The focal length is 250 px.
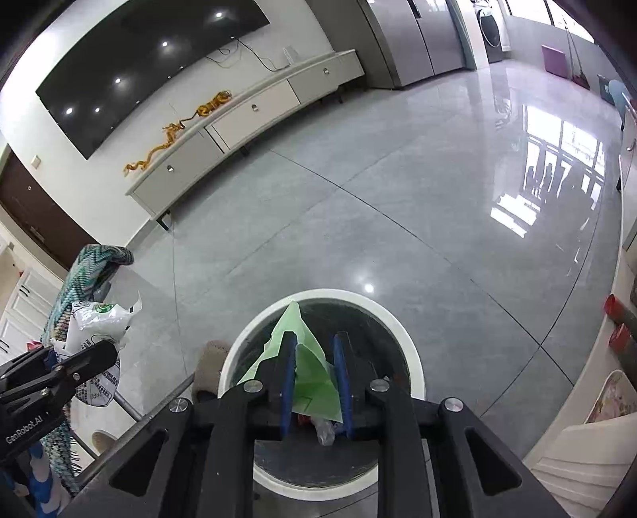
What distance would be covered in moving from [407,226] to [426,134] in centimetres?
57.1

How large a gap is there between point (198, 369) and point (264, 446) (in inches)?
14.80

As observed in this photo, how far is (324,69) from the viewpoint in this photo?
121.5cm

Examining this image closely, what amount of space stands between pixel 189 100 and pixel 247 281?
1.41 m

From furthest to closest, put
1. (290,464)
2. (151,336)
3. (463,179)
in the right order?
(151,336), (463,179), (290,464)

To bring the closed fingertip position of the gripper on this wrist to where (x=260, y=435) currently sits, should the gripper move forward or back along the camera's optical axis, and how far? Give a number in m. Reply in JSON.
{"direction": "back", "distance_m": 0.062}

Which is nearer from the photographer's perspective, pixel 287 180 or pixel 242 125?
pixel 287 180

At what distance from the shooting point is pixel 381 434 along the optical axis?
2.49 inches

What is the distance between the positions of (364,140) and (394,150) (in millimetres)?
204

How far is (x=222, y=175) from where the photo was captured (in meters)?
1.47

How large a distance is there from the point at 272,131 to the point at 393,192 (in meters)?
1.32

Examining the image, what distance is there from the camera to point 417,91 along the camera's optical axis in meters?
1.18

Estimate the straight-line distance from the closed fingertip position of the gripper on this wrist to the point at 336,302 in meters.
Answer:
0.17

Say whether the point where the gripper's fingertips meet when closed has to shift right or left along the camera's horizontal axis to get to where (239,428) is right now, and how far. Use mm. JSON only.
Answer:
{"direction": "left", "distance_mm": 23}

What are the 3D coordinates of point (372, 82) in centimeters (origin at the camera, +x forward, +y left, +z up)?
(136.0, -43.1, 146.0)

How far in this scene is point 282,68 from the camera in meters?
1.29

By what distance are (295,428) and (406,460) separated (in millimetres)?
374

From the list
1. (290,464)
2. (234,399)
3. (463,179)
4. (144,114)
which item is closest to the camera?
(234,399)

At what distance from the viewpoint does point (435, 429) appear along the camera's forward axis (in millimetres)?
63

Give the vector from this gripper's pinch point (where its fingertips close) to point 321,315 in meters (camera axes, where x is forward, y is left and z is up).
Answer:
(0.192, -0.008, -0.013)

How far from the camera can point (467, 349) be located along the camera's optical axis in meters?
0.42

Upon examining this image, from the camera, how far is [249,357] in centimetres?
32.0

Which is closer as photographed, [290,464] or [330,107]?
[290,464]

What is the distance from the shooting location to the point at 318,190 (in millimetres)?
905

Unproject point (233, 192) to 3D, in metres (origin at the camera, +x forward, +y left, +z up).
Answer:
(1.226, 0.442, 0.463)

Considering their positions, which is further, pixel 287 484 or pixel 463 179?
pixel 463 179

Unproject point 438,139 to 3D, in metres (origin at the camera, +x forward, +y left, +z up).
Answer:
(0.811, -0.517, 0.580)
